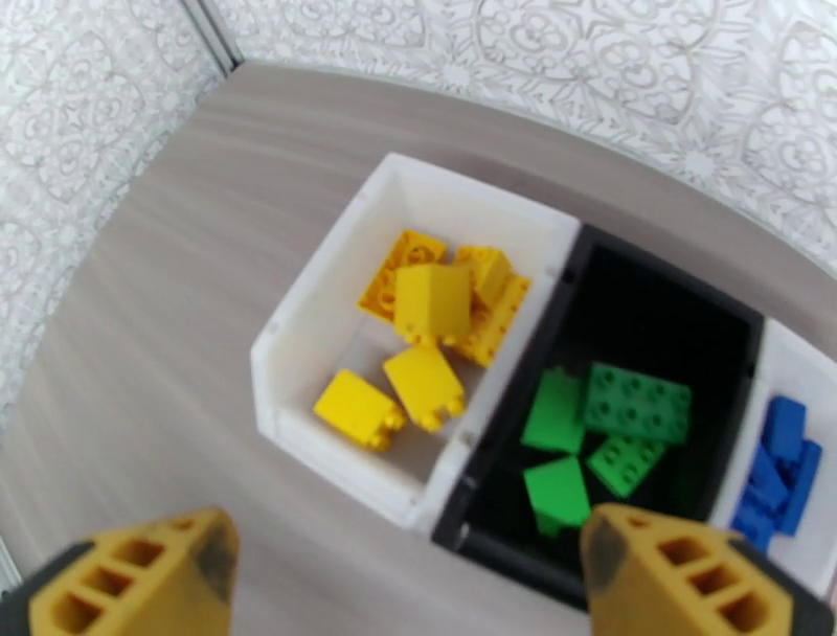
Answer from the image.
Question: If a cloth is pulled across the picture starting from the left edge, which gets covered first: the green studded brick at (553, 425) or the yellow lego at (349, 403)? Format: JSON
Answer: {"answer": "the yellow lego"}

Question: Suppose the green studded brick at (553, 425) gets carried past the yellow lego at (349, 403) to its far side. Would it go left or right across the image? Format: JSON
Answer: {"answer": "left"}

